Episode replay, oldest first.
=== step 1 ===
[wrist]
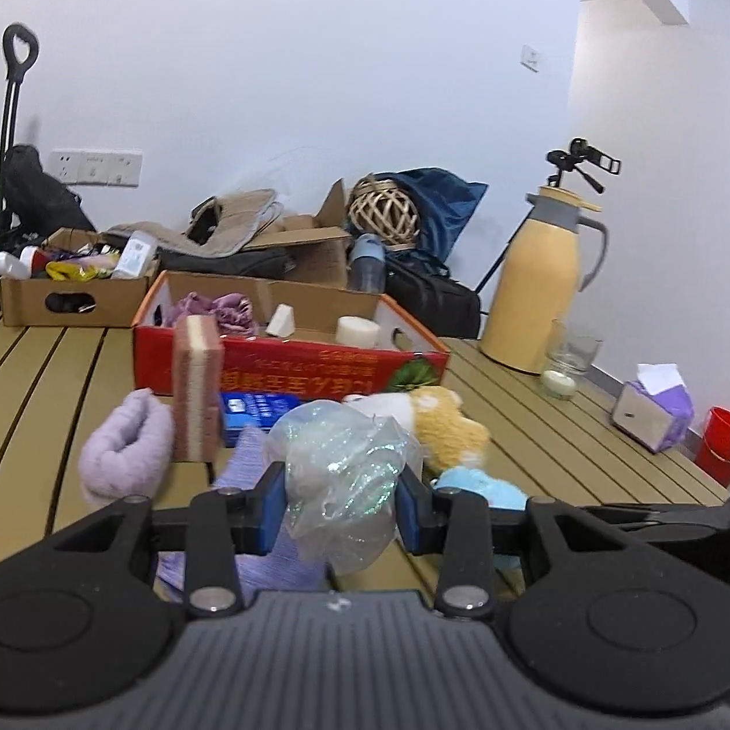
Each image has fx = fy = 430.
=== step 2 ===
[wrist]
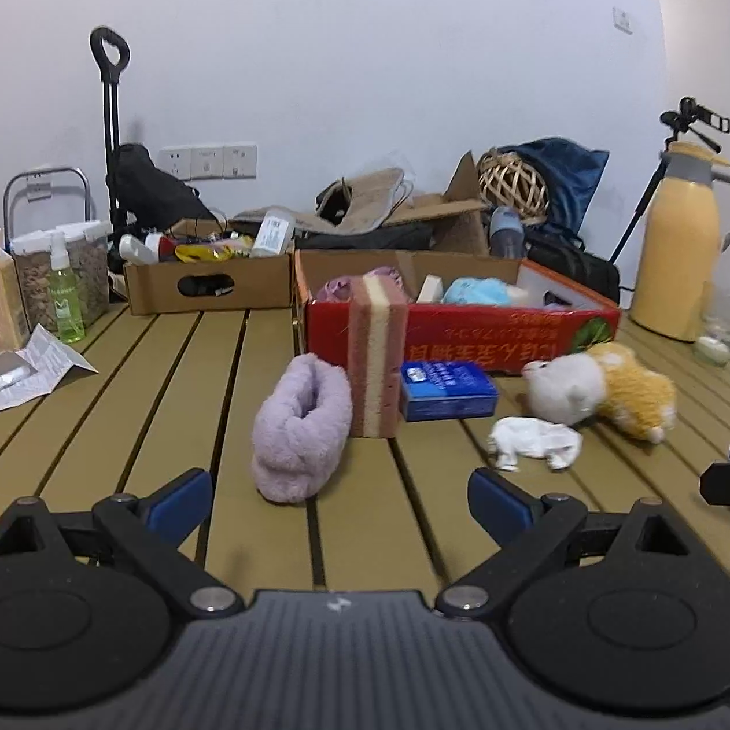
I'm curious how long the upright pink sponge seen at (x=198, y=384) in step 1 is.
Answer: Around 4.5 inches, longest side.
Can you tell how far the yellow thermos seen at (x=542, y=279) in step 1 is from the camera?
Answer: It's 24.2 inches away.
